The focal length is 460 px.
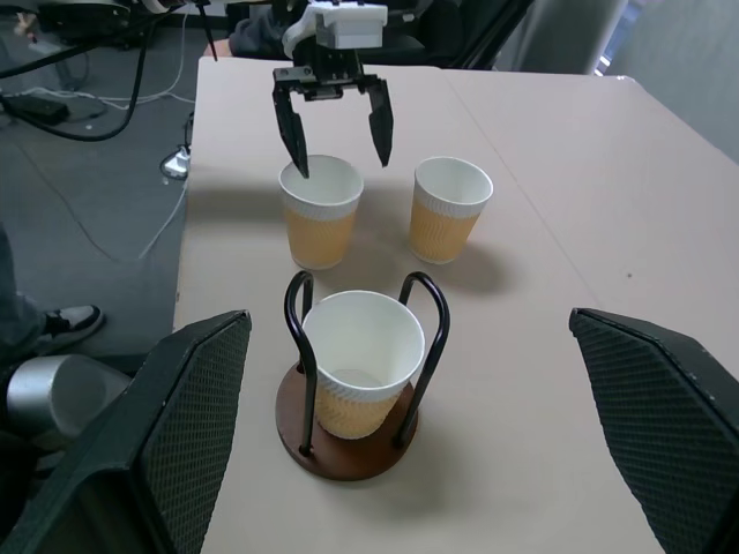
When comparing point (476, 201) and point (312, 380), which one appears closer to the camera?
point (312, 380)

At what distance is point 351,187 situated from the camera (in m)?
0.397

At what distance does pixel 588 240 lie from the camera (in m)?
0.510

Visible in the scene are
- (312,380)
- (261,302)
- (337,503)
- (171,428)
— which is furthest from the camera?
(261,302)

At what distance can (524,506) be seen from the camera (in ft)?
1.009

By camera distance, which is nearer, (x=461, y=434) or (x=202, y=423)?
(x=202, y=423)

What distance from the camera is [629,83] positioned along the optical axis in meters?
0.872

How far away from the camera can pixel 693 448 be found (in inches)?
2.60

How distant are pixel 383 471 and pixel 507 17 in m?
1.097

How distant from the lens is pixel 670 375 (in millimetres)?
71

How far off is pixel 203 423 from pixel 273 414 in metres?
0.264

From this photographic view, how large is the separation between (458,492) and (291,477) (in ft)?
0.372

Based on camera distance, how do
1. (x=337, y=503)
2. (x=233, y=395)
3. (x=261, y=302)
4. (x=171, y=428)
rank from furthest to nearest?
(x=261, y=302), (x=337, y=503), (x=233, y=395), (x=171, y=428)

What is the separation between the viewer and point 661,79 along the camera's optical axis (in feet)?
2.989

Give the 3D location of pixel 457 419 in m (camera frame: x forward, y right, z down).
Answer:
(0.343, 0.071, 0.108)

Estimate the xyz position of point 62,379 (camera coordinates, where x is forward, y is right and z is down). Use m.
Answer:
(0.432, -0.288, 0.098)

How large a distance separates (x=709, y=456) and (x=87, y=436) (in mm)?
86

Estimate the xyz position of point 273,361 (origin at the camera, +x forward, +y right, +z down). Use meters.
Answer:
(0.355, -0.070, 0.066)

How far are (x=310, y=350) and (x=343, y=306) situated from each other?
0.064 metres

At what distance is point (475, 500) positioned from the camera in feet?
1.003

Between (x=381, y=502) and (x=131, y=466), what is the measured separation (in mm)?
275

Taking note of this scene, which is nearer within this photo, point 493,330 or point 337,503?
point 337,503

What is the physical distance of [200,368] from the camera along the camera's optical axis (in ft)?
0.247
